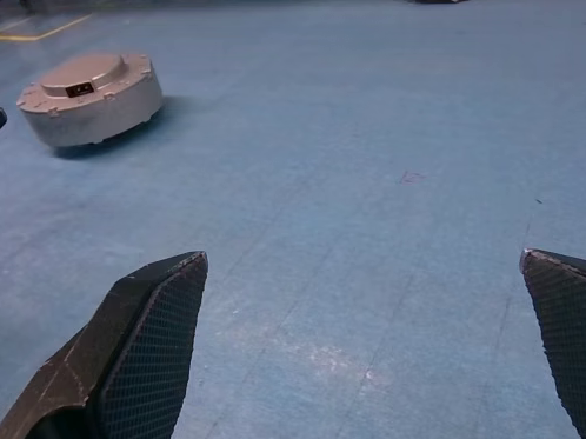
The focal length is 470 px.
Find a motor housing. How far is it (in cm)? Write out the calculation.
Location: (95, 113)
Endpoints: (30, 124), (154, 71)
Span in pixels = √((154 - 30)² + (124 - 71)²) = 135 px
Real span ≈ 9.7 cm
Distance from the camera = focal length · real span / span in pixels = 470 · 9.7 / 135 = 33.8 cm
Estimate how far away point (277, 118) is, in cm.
34.9
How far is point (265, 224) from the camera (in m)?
0.253
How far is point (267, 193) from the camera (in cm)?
27.6
